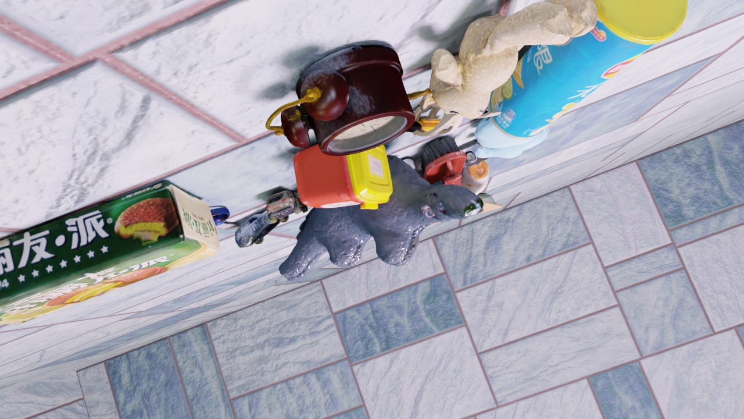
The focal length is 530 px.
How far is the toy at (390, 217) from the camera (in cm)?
66.7
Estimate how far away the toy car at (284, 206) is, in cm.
70.5
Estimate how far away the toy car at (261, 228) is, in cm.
77.1
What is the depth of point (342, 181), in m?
0.522
